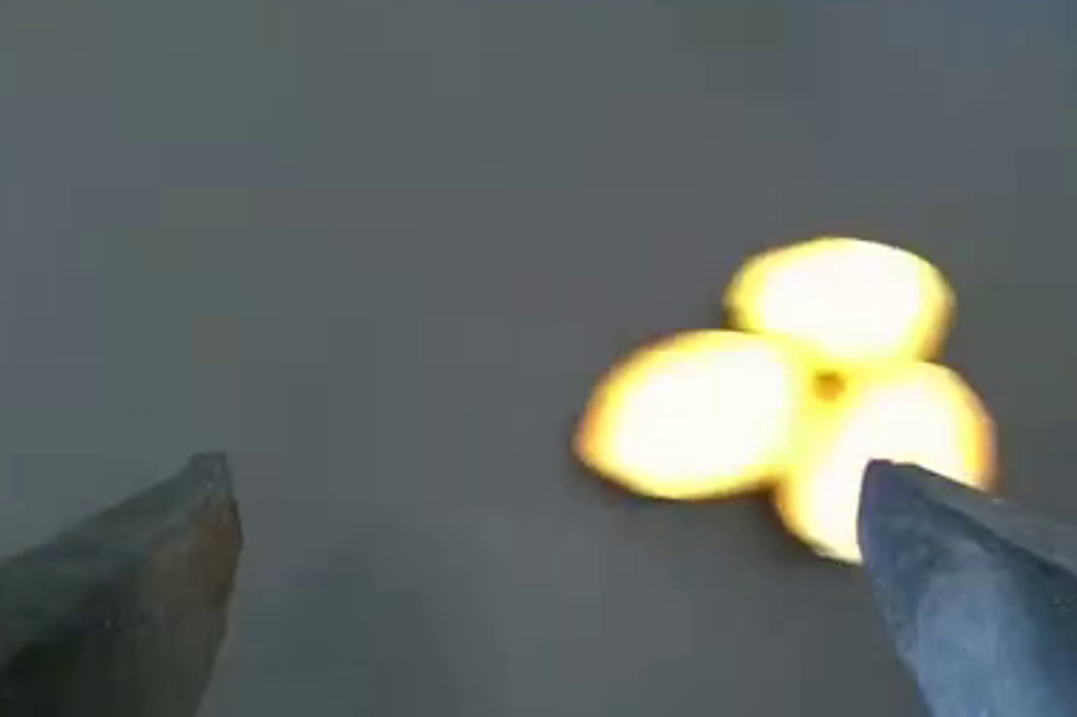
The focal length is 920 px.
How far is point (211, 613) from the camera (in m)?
0.097
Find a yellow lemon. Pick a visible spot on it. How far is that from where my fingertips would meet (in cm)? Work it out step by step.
Where the fingertips would meet: pixel (557, 498), depth: about 11.0 cm
Yellow lemon: pixel (695, 412), depth: about 31.8 cm
Forward = object depth - fingertip depth = 31.8 - 11.0 = 20.8 cm
Right of the fingertips: about 6.7 cm
Down from the fingertips: about 0.7 cm
Straight-line distance = sqrt(forward^2 + right^2 + down^2) = sqrt(20.8^2 + 6.7^2 + 0.7^2) = 21.9 cm
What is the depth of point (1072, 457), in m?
0.369
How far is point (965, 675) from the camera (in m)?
0.087
